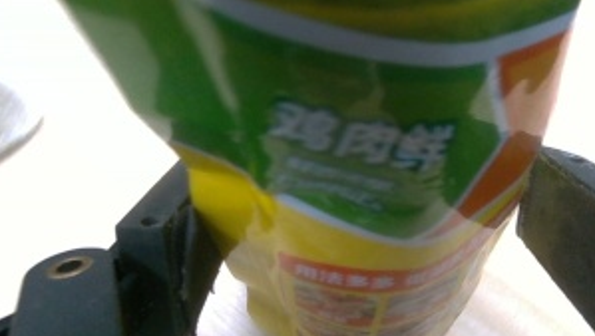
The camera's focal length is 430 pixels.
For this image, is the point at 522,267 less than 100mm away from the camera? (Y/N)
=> N.
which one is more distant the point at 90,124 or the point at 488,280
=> The point at 90,124.
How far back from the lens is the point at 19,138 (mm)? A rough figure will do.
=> About 201mm.
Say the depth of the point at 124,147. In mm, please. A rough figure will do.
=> About 203mm.
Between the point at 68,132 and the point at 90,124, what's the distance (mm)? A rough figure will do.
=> About 10mm.
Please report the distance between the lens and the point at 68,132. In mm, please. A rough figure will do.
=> About 208mm.
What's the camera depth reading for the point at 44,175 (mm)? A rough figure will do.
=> About 191mm.
